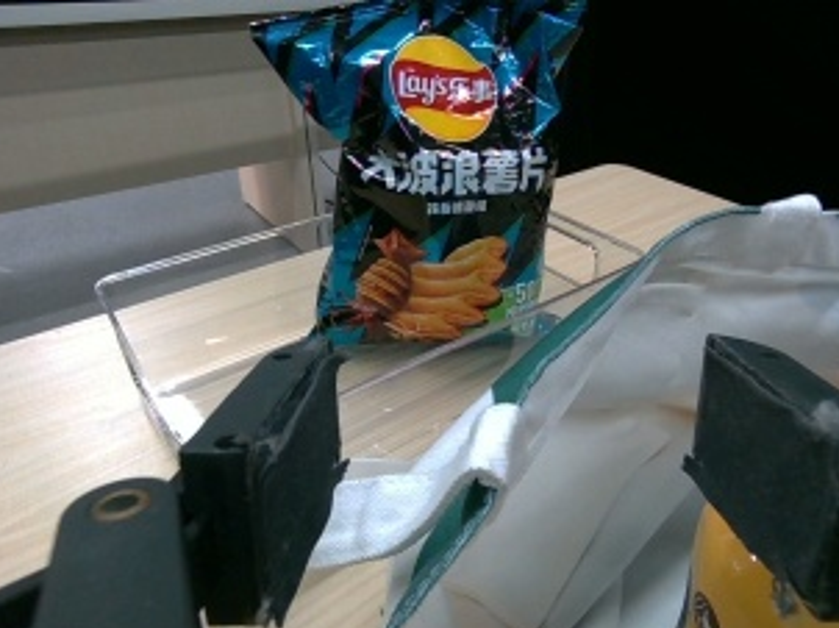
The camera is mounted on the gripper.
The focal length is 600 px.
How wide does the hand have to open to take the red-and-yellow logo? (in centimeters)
Approximately 5.7 centimetres.
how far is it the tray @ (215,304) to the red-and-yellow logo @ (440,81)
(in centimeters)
That's roughly 23.0 centimetres.
